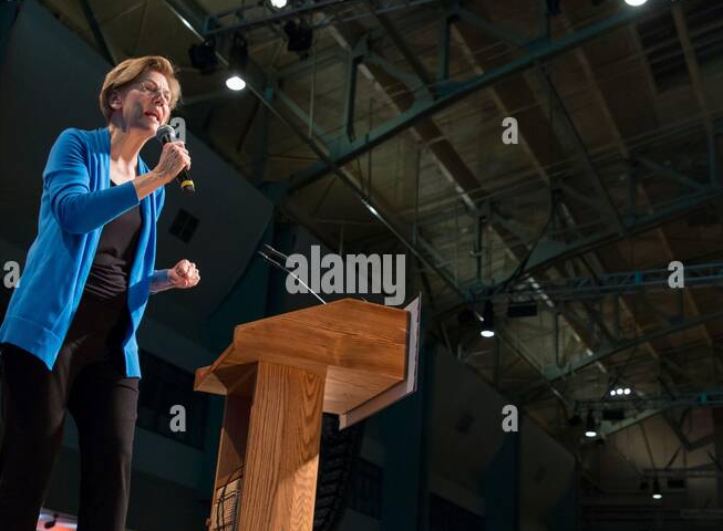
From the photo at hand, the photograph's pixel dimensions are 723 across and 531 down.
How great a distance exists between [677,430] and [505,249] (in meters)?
13.3

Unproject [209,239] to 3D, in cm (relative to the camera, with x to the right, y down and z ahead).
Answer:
(-235, -39, 1443)

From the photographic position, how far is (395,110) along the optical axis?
1510cm

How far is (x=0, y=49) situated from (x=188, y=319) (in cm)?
560

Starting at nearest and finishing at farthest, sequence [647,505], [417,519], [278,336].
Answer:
[278,336]
[417,519]
[647,505]

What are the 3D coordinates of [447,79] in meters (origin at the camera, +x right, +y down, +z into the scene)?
(1.19, -2.56, 13.09)

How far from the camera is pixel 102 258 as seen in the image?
208cm

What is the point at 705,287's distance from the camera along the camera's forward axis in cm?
2162

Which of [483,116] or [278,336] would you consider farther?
[483,116]

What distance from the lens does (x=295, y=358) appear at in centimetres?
261

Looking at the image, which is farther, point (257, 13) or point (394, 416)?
point (394, 416)

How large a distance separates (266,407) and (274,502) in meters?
0.26

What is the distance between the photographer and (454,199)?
58.1ft

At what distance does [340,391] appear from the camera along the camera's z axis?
2.81 meters

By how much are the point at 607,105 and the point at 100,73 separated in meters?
8.09

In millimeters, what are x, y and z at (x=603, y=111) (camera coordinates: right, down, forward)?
(3965, -2509, 15510)

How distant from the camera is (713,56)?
1485cm

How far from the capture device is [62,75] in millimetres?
11510

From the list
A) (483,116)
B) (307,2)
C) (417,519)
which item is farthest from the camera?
(417,519)

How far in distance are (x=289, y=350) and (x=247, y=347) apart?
0.12 m

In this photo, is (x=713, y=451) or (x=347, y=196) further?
(x=713, y=451)

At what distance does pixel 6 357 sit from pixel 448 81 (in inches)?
461

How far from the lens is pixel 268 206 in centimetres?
1506
